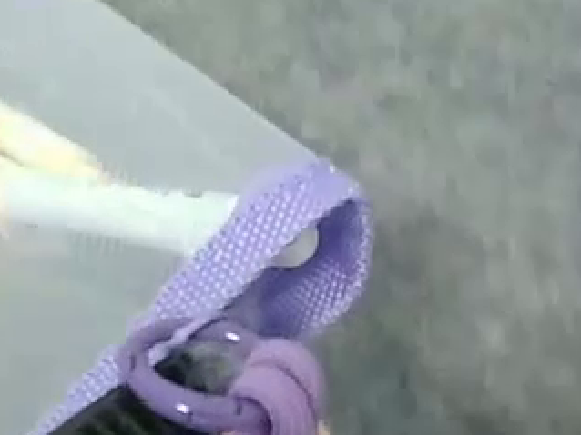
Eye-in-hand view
Between the spot at pixel [494, 17] and the spot at pixel [534, 217], the more distant from the lens is the spot at pixel [494, 17].
Measured point to point, the spot at pixel [494, 17] and the spot at pixel [576, 157] are 5.8 cm apart.
The distance between the lens and the spot at pixel [363, 312] is 21.9 cm.
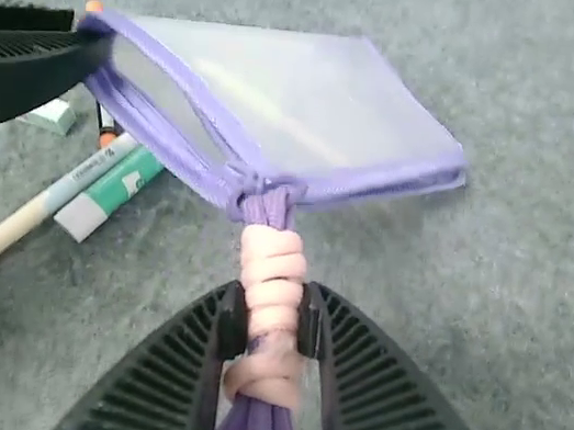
Between the translucent purple pouch at [287, 92] and the spot at pixel [322, 253], the more distant from the lens is the spot at pixel [322, 253].
Measured point to point, the translucent purple pouch at [287, 92] and the wooden pencil at [1, 240] are 18.1 cm apart.
The distance between the lens and the wooden pencil at [1, 240] is 27.5 cm.
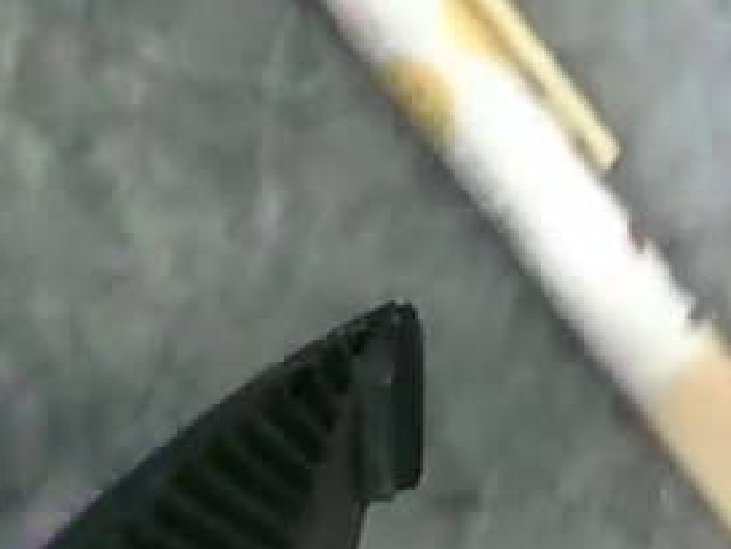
Measured point to point, the yellow-and-white pen at [475, 132] and the spot at pixel [116, 317] are 4.1 cm apart.
The distance between the lens and the yellow-and-white pen at [475, 132] is 11.5 cm.
